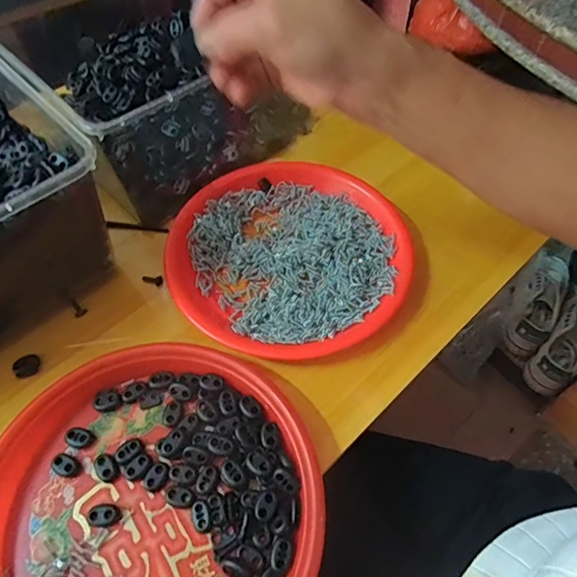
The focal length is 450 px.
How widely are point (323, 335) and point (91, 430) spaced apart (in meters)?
0.202

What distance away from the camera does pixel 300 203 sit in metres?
0.486

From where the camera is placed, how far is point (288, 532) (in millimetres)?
309

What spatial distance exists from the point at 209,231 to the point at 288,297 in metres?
0.109

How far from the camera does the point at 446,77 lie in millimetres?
249

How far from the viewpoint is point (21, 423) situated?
341mm

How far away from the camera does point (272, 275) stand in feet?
1.419

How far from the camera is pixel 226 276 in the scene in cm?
43.9

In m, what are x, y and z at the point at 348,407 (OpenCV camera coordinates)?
(0.049, 0.098, 0.374)

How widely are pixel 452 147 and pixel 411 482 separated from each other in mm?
347

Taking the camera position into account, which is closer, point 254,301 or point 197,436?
point 197,436

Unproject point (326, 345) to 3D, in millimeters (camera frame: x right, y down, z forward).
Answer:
(32, 48, 382)

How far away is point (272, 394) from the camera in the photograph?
0.353 metres

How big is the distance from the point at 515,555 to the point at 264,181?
15.70 inches

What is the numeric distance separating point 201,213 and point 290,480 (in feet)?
0.893

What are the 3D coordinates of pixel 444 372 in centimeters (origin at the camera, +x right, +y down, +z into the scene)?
(32.4, 17.5, 94.6)

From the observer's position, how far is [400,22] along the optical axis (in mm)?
1125

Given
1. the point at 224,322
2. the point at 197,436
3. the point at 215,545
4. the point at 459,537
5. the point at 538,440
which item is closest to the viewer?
the point at 215,545

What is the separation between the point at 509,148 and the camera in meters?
0.268

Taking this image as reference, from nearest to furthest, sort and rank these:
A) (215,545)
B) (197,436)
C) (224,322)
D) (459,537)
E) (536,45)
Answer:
(215,545) < (197,436) < (224,322) < (459,537) < (536,45)

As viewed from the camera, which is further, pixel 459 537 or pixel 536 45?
pixel 536 45

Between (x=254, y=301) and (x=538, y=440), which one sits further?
(x=538, y=440)

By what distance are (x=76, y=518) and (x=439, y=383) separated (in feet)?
2.517
